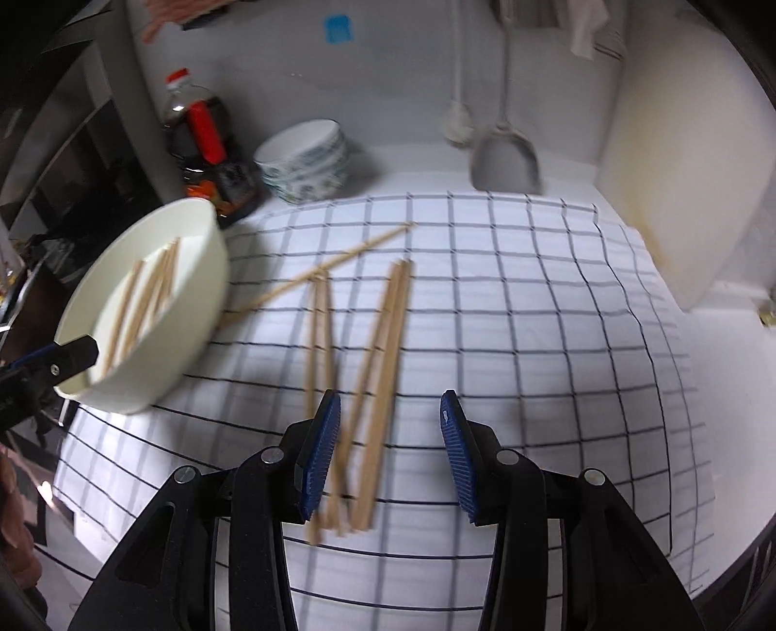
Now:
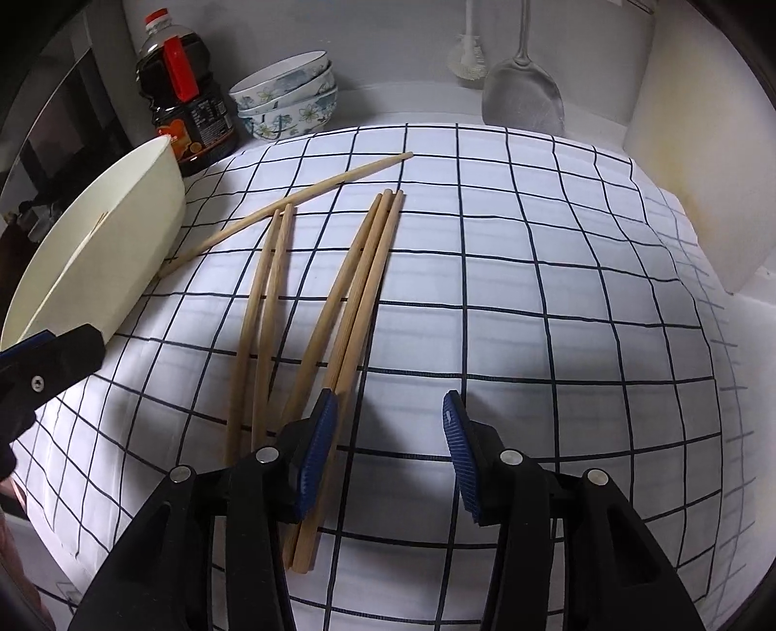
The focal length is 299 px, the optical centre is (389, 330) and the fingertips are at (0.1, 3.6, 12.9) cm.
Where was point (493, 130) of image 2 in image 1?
[478, 196]
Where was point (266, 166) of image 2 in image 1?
[296, 232]
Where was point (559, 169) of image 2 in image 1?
[533, 226]
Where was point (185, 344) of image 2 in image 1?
[256, 383]
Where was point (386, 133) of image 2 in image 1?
[393, 203]
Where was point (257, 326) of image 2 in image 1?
[316, 369]
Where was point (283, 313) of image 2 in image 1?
[333, 358]
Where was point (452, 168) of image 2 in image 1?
[448, 235]
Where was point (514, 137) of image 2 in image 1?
[496, 201]
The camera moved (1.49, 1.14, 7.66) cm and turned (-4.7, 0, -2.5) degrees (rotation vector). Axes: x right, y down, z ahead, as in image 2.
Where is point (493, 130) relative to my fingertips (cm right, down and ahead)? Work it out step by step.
In image 1: (478, 196)
Lens distortion: too large to triangulate
Estimated depth ≈ 21.9 cm
Right of the camera ≈ 9.6 cm
Down from the camera ≈ -18.6 cm
From the fingertips = (right, down, depth) − fingertips = (9.6, -18.6, 21.9) − (0.1, 3.6, 12.9) = (9.5, -22.2, 9.0) cm
Would closing now pinch that exact spot? no
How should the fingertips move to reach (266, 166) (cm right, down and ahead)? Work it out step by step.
In image 1: (296, 232)
Lens distortion: too large to triangulate
Estimated depth ≈ 23.9 cm
Right of the camera ≈ -11.8 cm
Down from the camera ≈ -15.8 cm
From the fingertips = (right, down, depth) − fingertips = (-11.8, -15.8, 23.9) − (0.1, 3.6, 12.9) = (-11.9, -19.4, 11.0) cm
Would closing now pinch that exact spot? no
